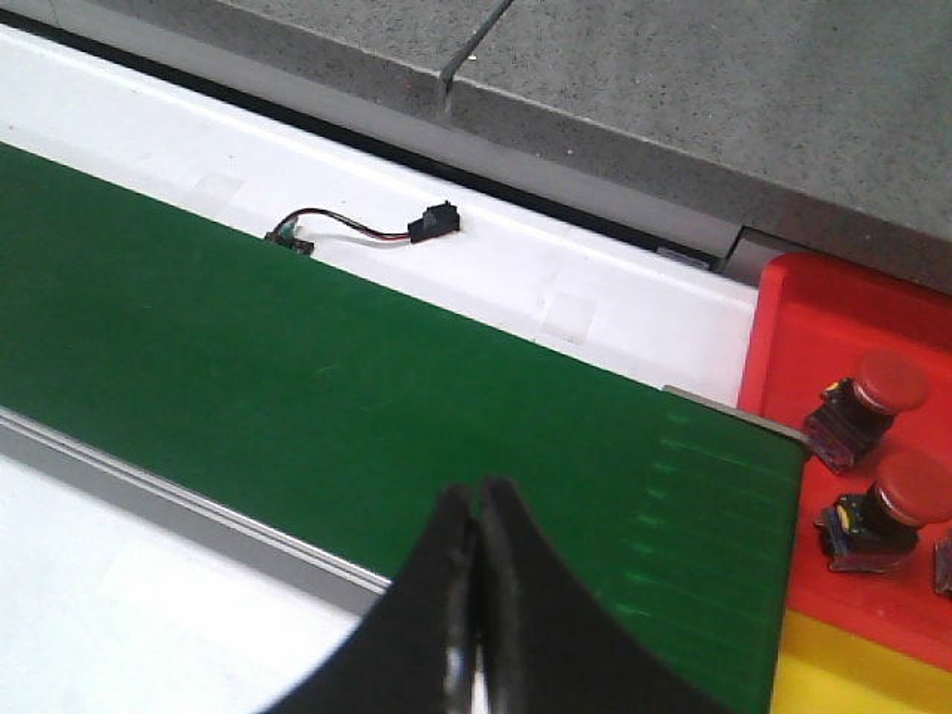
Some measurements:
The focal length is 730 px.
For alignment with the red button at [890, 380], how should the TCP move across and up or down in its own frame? Right: 8.6 inches, down: 3.4 inches.
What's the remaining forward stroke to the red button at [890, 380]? 10.4 inches.
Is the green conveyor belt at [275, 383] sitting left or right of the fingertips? Left.
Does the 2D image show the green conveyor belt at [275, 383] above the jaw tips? Yes.
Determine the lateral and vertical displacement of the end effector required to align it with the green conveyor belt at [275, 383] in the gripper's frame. Left: 4.0 inches, down: 3.1 inches.
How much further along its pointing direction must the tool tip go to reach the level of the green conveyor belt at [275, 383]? 9.4 inches.
